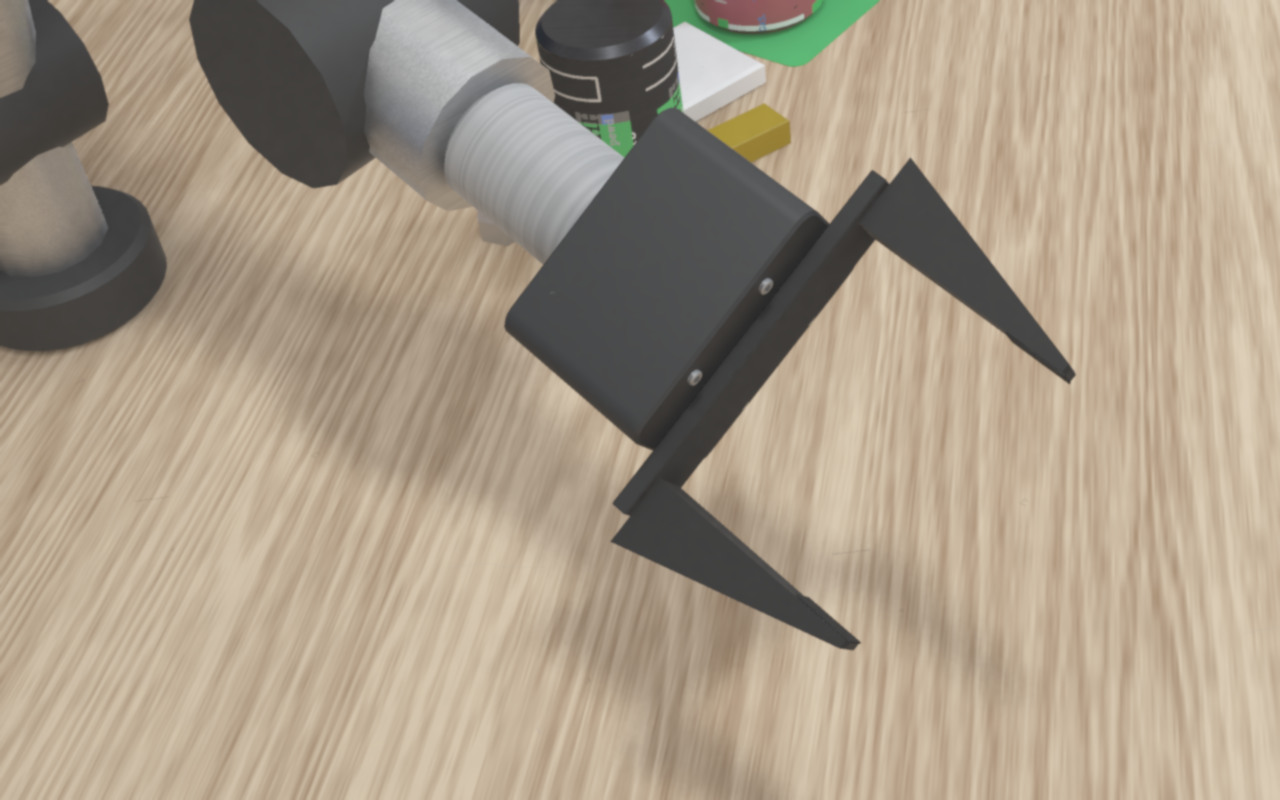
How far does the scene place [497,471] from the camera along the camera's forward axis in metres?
0.742

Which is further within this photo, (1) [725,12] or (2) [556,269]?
(1) [725,12]

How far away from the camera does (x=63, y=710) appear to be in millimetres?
673

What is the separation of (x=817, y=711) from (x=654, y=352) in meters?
0.206

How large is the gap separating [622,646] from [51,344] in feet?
1.192

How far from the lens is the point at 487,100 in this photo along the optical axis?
53.3 centimetres

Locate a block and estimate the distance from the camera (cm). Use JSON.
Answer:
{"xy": [755, 132], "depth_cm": 88.2}

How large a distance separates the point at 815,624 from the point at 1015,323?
0.103m

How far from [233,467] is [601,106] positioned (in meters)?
0.242

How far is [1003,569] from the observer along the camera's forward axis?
66.7cm

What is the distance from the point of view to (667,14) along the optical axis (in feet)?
2.559

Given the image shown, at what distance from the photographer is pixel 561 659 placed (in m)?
0.661

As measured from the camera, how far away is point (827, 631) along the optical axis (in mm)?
473

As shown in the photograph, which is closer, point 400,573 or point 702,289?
point 702,289

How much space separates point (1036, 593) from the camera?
65.6 cm

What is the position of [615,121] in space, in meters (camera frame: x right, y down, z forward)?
(-0.012, -0.133, 0.785)

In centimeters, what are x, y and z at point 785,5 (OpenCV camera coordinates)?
(8.5, -23.1, 96.4)

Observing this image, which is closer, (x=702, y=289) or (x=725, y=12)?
(x=702, y=289)
